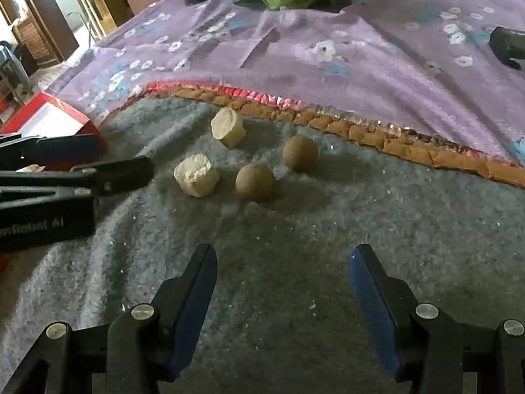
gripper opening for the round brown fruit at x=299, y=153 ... 2 cm
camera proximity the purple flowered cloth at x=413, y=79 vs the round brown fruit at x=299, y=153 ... the round brown fruit
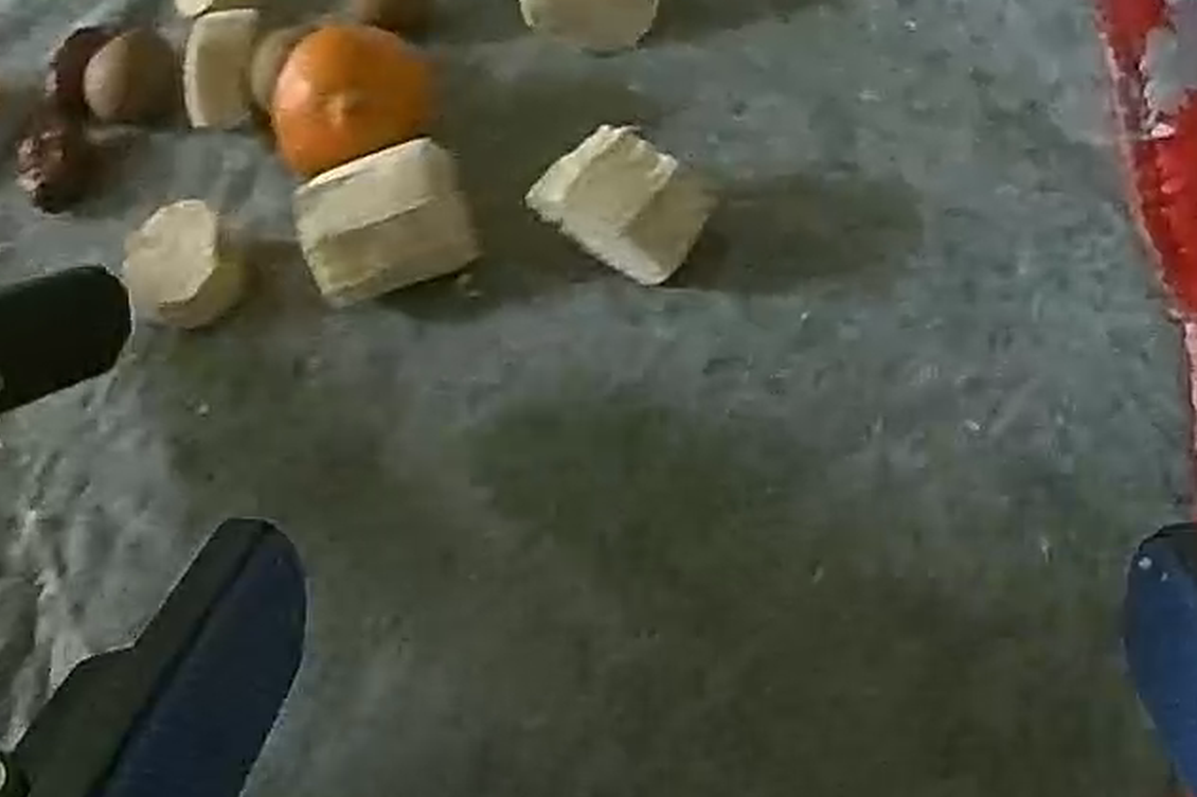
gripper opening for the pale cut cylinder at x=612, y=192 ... 3 cm
